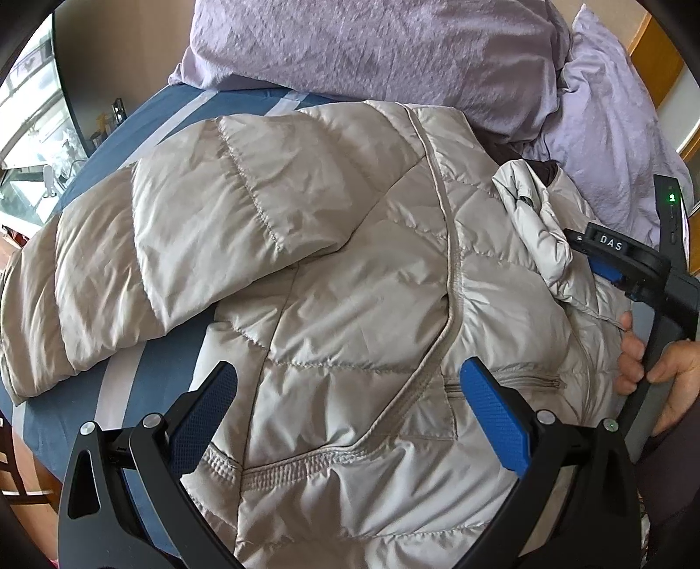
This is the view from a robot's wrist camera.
| farther one between the blue striped bed at (x=144, y=131) and the beige quilted puffer jacket at (x=350, y=280) | blue striped bed |
| est. distance the blue striped bed at (x=144, y=131) to the beige quilted puffer jacket at (x=350, y=280) (cm) | 32.3 |
| depth reading for pixel (x=222, y=475) (cm) | 9.1 |
